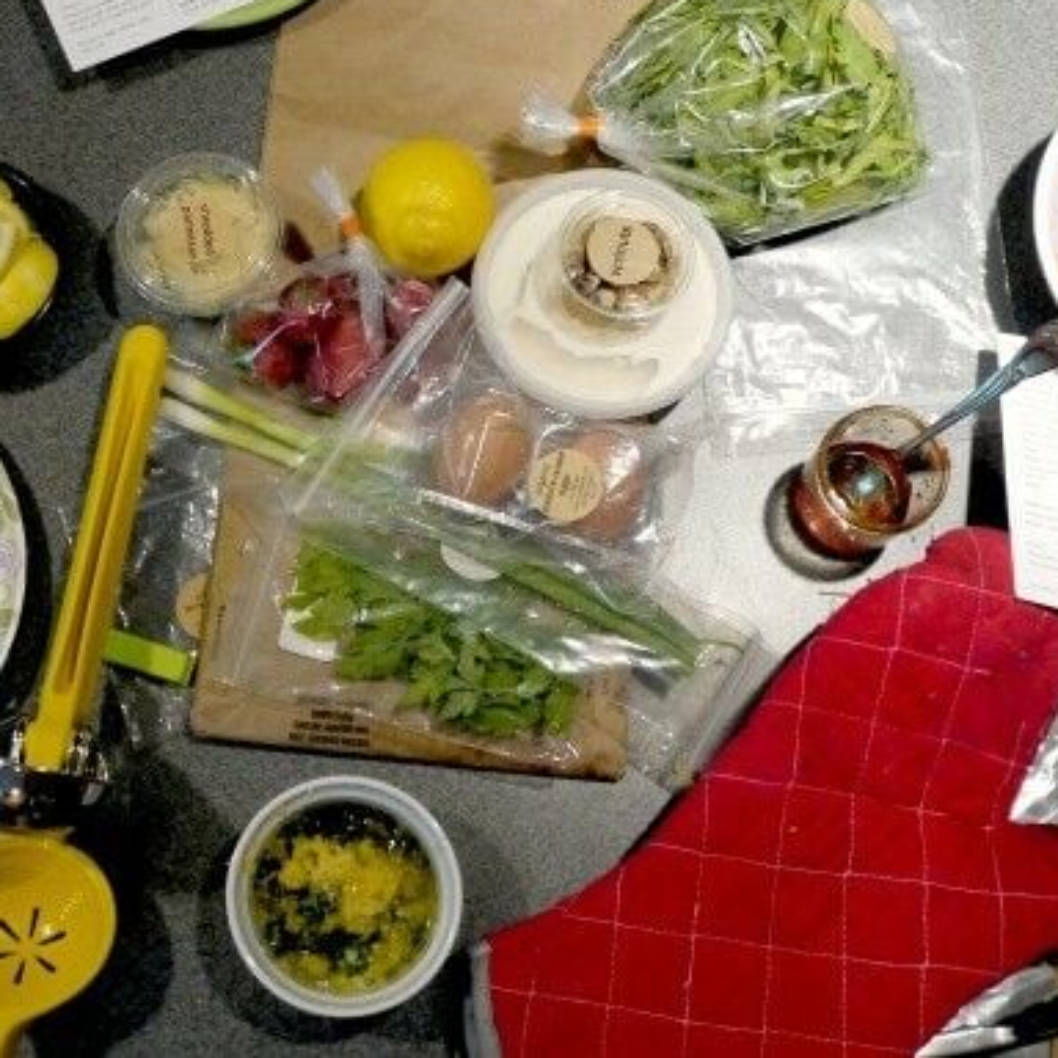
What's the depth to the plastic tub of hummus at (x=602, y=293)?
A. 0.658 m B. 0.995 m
B.
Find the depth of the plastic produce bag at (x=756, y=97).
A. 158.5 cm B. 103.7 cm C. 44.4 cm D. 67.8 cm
B.
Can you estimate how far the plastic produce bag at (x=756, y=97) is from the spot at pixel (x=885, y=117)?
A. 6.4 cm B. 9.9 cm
A.
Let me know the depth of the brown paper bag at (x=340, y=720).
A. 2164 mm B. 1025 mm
B.
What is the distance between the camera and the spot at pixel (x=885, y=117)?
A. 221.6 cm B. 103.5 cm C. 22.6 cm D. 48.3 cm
B.
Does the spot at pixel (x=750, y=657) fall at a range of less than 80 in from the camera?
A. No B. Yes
B.
